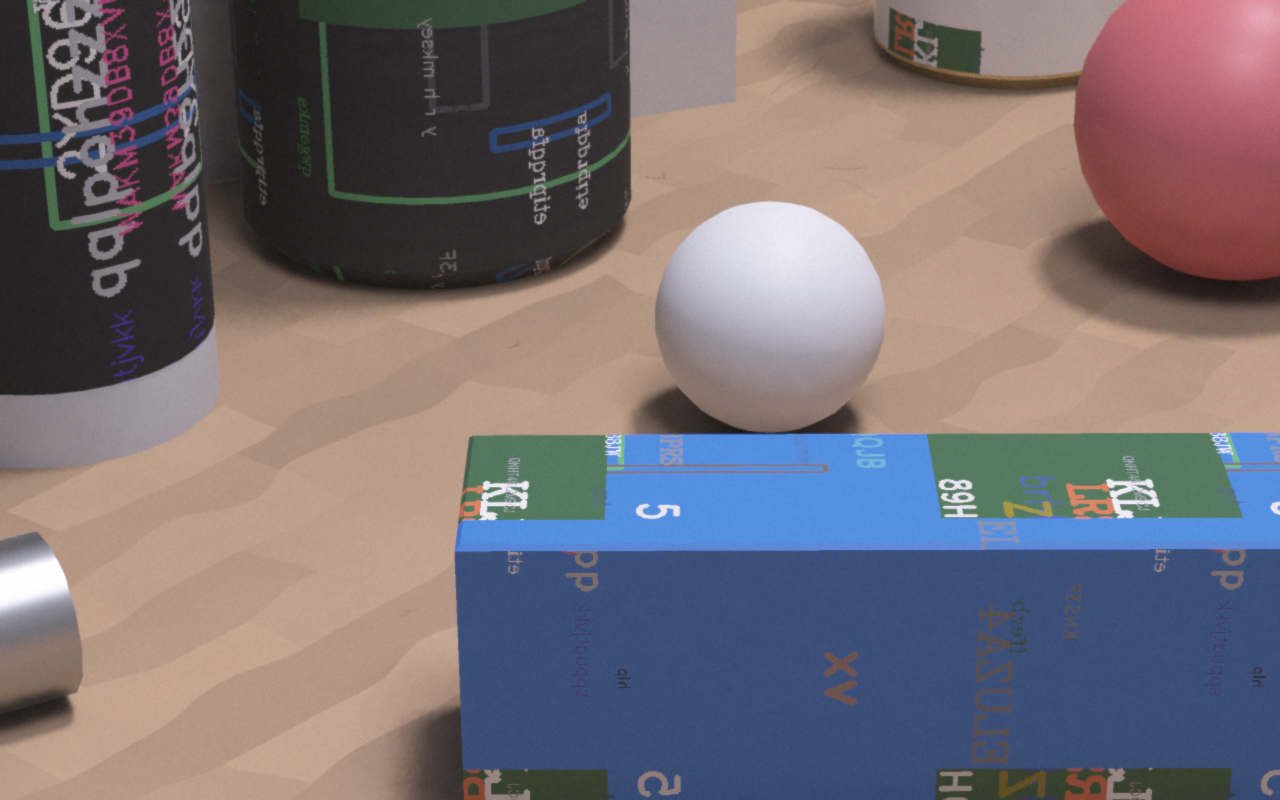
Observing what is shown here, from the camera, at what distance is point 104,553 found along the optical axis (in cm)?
52.3

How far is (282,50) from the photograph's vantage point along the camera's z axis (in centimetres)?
60.6

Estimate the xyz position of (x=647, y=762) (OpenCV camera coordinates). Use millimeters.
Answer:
(1, 53, 442)

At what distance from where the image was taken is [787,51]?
75.5 cm

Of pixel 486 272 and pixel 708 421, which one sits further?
pixel 486 272

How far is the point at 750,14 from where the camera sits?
0.781m

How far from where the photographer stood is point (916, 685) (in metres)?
0.436

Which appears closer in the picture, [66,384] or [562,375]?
[66,384]

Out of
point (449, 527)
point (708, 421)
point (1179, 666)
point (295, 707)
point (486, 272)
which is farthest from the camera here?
point (486, 272)

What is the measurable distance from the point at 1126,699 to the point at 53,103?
0.706 feet

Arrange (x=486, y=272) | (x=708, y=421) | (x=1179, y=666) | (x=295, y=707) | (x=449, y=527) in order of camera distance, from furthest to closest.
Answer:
(x=486, y=272) → (x=708, y=421) → (x=449, y=527) → (x=295, y=707) → (x=1179, y=666)

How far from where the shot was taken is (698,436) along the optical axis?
0.456m

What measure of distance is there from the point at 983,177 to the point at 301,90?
16.3cm

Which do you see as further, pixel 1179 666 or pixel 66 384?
pixel 66 384

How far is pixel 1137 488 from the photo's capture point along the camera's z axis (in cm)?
44.0

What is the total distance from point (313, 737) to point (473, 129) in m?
0.173

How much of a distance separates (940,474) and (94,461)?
0.596ft

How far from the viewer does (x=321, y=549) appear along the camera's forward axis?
1.719ft

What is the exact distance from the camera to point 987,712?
437mm

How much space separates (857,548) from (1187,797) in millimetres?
65

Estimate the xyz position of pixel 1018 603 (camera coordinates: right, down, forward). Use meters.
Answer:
(0.054, 0.029, 0.429)

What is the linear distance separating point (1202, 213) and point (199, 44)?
0.736ft

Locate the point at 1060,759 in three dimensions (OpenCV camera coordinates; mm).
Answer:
(62, 53, 441)
